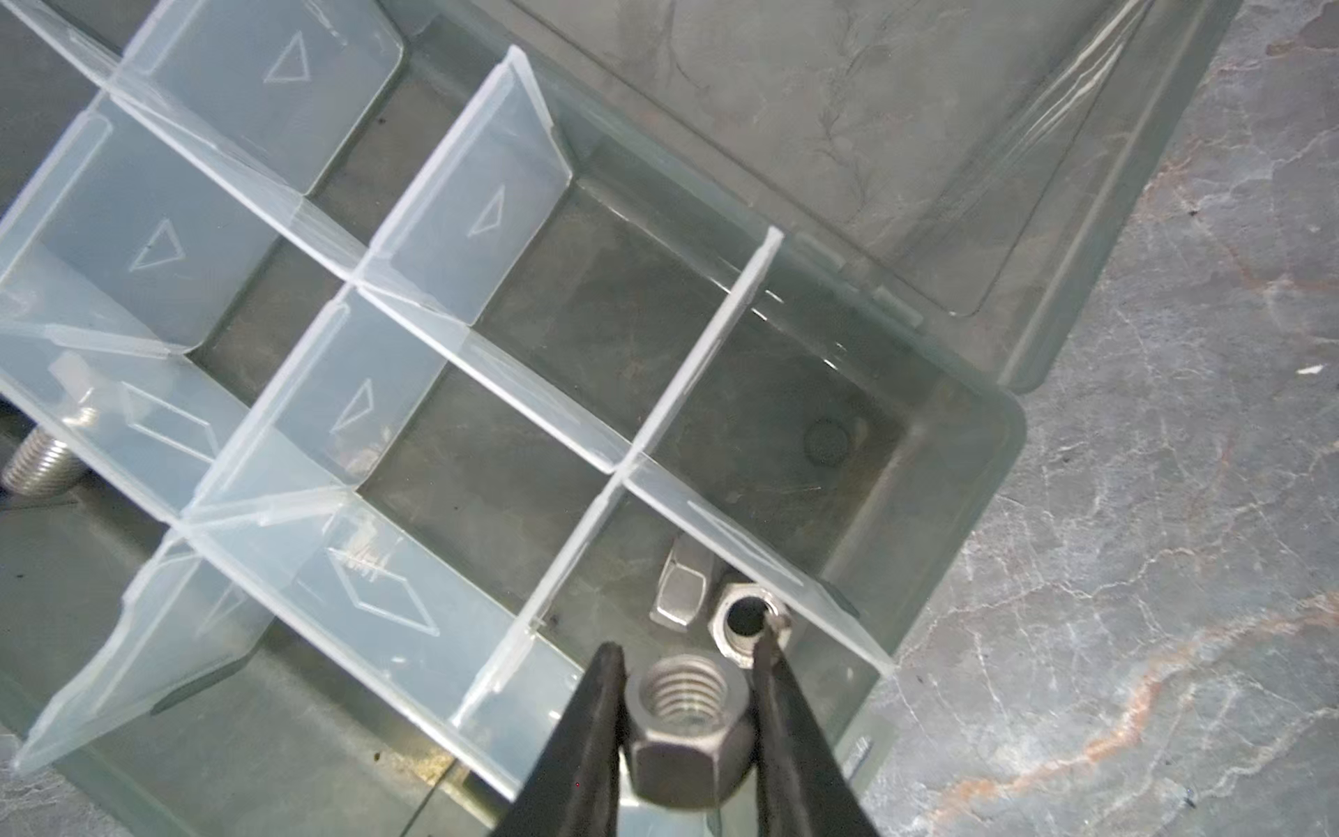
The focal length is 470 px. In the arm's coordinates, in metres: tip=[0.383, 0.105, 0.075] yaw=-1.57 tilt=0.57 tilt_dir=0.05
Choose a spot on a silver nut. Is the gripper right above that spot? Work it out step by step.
Silver nut: at (690, 570)
Where the gripper would land: (681, 676)
Gap right in the image ≈ 0.002 m
Gap up in the image ≈ 0.007 m
Image right, in the arm's axes = (cos(yaw), sin(yaw)) = (cos(-1.57), sin(-1.57)) = (0.001, -1.000)
Image up, in the arm's axes = (-sin(yaw), cos(yaw)) = (1.000, 0.001)
Move = gap right × image right + gap up × image up = 0.002 × (0.001, -1.000) + 0.007 × (1.000, 0.001) = (0.007, -0.002) m
Target = tip + move = (0.383, 0.105) + (0.007, -0.002) = (0.390, 0.103) m
Distance to move = √(0.007² + (-0.002)²) = 0.007 m
Lined up (within 0.02 m)? 0.007 < 0.02, so yes
